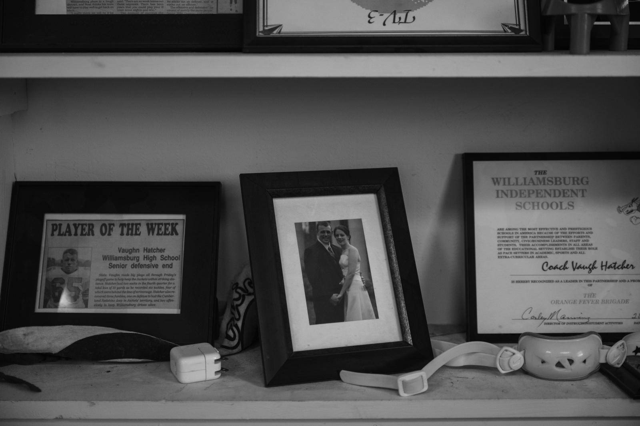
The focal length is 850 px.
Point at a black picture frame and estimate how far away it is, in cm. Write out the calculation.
Position in the image: (275, 277)
Endpoints: (299, 171), (359, 371)
Apparent size = sqrt((359 - 299)**2 + (371 - 171)**2) = 209 px
Real size ~ 24.4 cm
Distance from the camera = focal length * real size / apparent size = 850 * 24.4 / 209 = 99.2 cm
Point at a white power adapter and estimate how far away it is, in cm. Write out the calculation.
Position in the image: (195, 363)
Endpoints: (169, 362), (221, 363)
Apparent size = sqrt((221 - 169)**2 + (363 - 362)**2) = 52 px
Real size ~ 5.9 cm
Distance from the camera = focal length * real size / apparent size = 850 * 5.9 / 52 = 96.4 cm
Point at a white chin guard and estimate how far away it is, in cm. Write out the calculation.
Position in the image: (511, 359)
Endpoints: (340, 377), (639, 347)
Apparent size = sqrt((639 - 340)**2 + (377 - 347)**2) = 301 px
Real size ~ 34.2 cm
Distance from the camera = focal length * real size / apparent size = 850 * 34.2 / 301 = 96.6 cm
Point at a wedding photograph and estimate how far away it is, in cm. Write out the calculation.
Position in the image: (335, 271)
Endpoints: (324, 221), (347, 320)
Apparent size = sqrt((347 - 324)**2 + (320 - 221)**2) = 102 px
Real size ~ 12.1 cm
Distance from the camera = focal length * real size / apparent size = 850 * 12.1 / 102 = 100.8 cm
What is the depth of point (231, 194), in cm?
114.2
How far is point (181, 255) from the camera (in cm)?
109.1
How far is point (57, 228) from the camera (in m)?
1.097
